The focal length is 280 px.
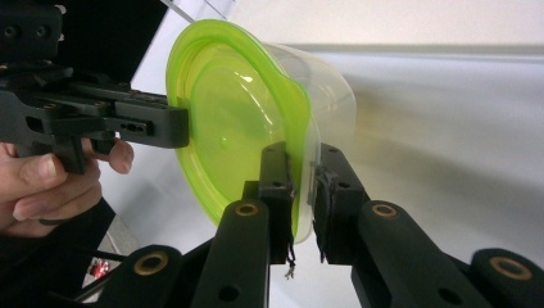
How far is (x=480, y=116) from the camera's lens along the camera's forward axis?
0.152 metres

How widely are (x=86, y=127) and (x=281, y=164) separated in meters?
0.132

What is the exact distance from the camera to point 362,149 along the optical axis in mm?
189

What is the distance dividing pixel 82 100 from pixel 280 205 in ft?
0.489

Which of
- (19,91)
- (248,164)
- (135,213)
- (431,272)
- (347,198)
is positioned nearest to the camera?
(431,272)

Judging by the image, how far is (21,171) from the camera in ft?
0.578

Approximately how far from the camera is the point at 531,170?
5.23 inches

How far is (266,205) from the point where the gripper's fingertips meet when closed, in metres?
0.041

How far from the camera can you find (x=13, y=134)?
162 mm

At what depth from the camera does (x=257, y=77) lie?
11.4 centimetres

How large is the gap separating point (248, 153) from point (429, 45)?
0.133 m

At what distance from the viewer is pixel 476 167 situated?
0.480 feet

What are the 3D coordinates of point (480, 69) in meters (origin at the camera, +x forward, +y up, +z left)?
(0.160, 0.048, -0.121)

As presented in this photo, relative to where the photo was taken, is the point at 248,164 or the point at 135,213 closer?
the point at 248,164

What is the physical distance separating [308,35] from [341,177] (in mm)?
189

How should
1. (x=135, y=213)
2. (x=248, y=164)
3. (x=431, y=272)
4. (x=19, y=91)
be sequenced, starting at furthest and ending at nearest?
(x=135, y=213) → (x=19, y=91) → (x=248, y=164) → (x=431, y=272)

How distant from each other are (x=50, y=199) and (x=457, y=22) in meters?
0.286

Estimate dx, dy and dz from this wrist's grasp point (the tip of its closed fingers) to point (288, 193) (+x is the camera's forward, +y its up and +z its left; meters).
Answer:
(-0.036, -0.004, 0.004)

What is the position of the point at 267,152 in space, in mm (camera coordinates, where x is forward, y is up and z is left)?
(99, 1, 1)

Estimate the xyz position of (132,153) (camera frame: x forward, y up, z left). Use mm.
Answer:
(207, 0, 103)

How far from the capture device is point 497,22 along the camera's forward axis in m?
0.150

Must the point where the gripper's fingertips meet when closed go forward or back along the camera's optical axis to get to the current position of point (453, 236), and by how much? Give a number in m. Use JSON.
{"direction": "forward", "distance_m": 0.031}

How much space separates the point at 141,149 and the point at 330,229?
367mm

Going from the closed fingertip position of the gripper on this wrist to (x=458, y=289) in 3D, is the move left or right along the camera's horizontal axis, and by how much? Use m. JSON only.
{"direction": "right", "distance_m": 0.023}

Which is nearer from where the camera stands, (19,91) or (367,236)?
(367,236)

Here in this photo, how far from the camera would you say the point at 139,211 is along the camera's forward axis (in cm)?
33.9

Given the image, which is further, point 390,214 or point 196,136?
point 196,136
